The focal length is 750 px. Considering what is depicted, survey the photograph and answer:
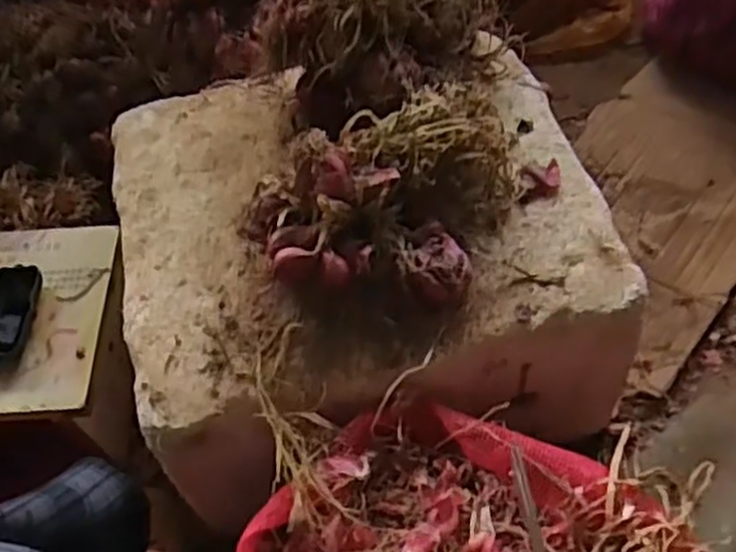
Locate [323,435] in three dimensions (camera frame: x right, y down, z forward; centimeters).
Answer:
(-3.5, 12.7, 60.2)

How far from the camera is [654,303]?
0.972 metres

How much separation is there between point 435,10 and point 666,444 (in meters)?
0.551

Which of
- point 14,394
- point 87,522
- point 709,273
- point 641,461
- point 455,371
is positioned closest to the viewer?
point 87,522

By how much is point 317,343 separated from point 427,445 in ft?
0.404

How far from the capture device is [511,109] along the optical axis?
2.516ft

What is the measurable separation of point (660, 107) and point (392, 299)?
787 mm

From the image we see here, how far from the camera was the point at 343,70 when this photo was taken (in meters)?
0.702

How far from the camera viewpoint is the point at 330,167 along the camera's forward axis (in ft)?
1.970

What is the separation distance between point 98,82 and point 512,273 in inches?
26.27

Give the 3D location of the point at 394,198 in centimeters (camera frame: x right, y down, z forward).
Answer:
(2.2, -6.5, 63.0)

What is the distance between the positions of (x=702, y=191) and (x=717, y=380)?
11.71 inches

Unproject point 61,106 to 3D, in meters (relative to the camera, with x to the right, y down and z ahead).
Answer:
(-0.413, -0.229, 1.023)

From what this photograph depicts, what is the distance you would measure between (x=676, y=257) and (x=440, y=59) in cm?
49.0

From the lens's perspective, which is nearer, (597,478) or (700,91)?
(597,478)

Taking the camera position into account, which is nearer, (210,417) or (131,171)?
(210,417)

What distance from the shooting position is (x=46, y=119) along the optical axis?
102.1cm

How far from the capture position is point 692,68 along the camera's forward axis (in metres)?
1.199

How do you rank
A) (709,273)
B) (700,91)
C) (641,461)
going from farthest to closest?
(700,91) > (709,273) > (641,461)

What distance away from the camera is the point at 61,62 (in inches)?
41.07

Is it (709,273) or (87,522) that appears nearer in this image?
(87,522)

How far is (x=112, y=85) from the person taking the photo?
102.4cm

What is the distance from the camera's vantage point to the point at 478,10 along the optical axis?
2.562 ft
